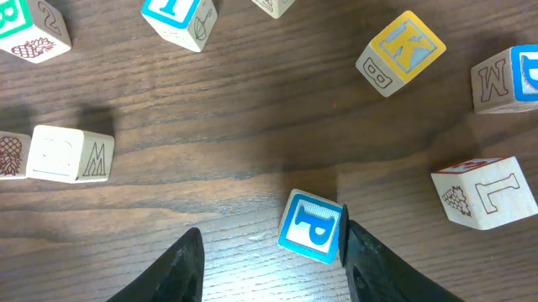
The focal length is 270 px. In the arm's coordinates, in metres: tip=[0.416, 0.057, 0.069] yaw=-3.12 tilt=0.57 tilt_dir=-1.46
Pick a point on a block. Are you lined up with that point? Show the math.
Block: pixel (484, 193)
Where the gripper would land: (273, 222)
Gap right in the image ≈ 0.107 m
Gap up in the image ≈ 0.019 m
Image right, in the arm's axes = (cos(yaw), sin(yaw)) = (cos(-3.12), sin(-3.12)) = (-1.000, -0.022)
Image up, in the arm's axes = (-sin(yaw), cos(yaw)) = (0.022, -1.000)
Move = gap right · image right + gap up · image up = 0.107 · (-1.000, -0.022) + 0.019 · (0.022, -1.000) = (-0.107, -0.021) m
New position = tip + move = (0.416, 0.057) + (-0.107, -0.021) = (0.309, 0.036) m
Length of the move = √((-0.107)² + (-0.021)²) = 0.109 m
Lined up (within 0.02 m)? 0.109 ≥ 0.02, so no
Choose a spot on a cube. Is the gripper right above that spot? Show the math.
Cube: pixel (308, 229)
Where the gripper would land: (273, 222)
Gap right in the image ≈ 0.019 m
Gap up in the image ≈ 0.001 m
Image right, in the arm's axes = (cos(yaw), sin(yaw)) = (cos(-3.12), sin(-3.12)) = (-1.000, -0.022)
Image up, in the arm's axes = (-sin(yaw), cos(yaw)) = (0.022, -1.000)
Move = gap right · image right + gap up · image up = 0.019 · (-1.000, -0.022) + 0.001 · (0.022, -1.000) = (-0.019, -0.001) m
New position = tip + move = (0.416, 0.057) + (-0.019, -0.001) = (0.397, 0.056) m
Length of the move = √((-0.019)² + (-0.001)²) = 0.019 m
Lined up (within 0.02 m)? 0.019 < 0.02, so yes
